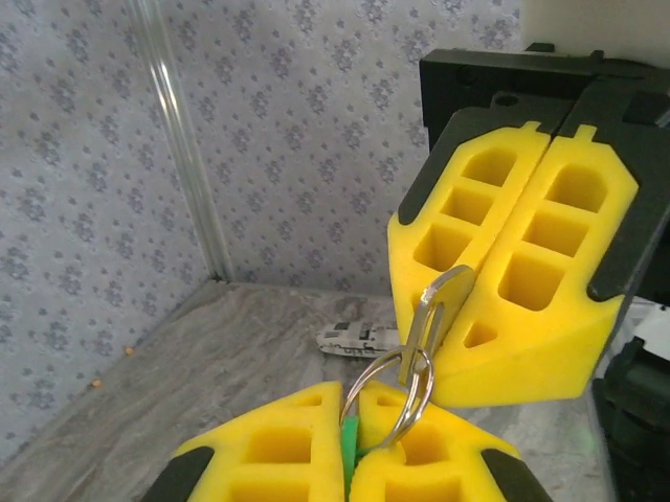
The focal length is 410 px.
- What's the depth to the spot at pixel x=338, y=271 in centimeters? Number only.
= 88.3
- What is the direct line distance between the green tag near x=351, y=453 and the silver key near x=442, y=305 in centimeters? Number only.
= 3.2
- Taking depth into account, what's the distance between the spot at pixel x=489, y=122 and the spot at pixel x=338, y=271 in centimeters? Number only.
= 78.5
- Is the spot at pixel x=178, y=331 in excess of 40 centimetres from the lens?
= Yes
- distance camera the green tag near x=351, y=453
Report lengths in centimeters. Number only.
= 6.3
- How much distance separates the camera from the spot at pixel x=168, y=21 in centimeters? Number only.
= 73.6
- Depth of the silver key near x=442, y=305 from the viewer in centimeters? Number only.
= 8.0
